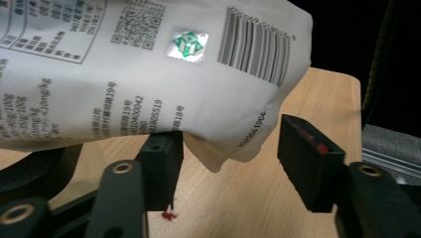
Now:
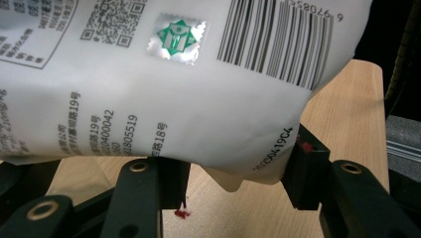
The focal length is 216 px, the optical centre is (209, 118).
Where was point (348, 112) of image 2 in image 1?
[329, 119]
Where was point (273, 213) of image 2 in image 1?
[263, 207]
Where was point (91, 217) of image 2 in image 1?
on the gripper
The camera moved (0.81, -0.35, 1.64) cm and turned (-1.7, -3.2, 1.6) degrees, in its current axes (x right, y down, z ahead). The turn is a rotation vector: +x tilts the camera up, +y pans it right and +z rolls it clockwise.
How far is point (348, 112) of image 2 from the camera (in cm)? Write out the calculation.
In image 1: (329, 119)
Lens distortion: small
Without the rotation = (329, 119) rotated by (1.7, 3.2, -1.6) degrees = (345, 109)
Shift in x = 345 − 348 = -3 px, too small to triangulate
Estimated depth ≈ 23.1 cm
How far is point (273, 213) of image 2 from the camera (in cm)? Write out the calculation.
In image 1: (263, 207)
Lens distortion: small
Without the rotation = (263, 207) rotated by (1.7, 3.2, -1.6) degrees = (278, 199)
Shift in y = 199 − 213 = -14 px
Pixels from centre = 199 − 118 = 81 px
Depth = (focal length × move down − pixels from centre × move ahead) ÷ shift = (216 × (-0.35) − 81 × 1.64) ÷ (-14) = (-75.6 − 132.84) ÷ (-14) = -208.44 ÷ (-14) = 14.9 cm
